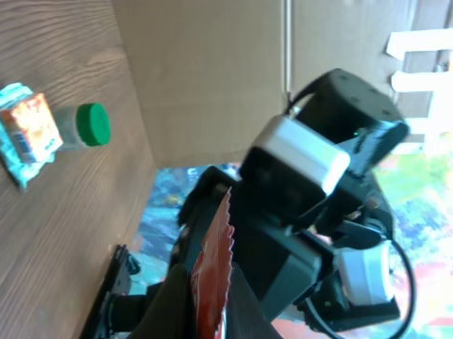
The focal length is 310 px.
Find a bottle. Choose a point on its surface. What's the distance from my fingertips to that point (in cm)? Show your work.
Where the fingertips would meet: at (198, 278), depth ≈ 9.5 cm
Bottle: at (81, 121), depth ≈ 43.9 cm
Forward = object depth - fingertip depth = 43.9 - 9.5 = 34.4 cm
Right of the fingertips ≈ -17.1 cm
Down from the fingertips ≈ -10.5 cm
Distance = √(forward² + right² + down²) = √(34.4² + (-17.1)² + (-10.5)²) = 39.8 cm
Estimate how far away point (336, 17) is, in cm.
77.3
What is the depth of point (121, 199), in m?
0.714
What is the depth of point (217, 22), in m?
0.782
